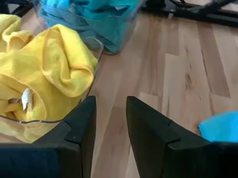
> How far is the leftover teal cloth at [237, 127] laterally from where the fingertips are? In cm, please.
right by 21.6 centimetres
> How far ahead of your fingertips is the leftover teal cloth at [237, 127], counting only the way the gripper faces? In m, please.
0.162 metres
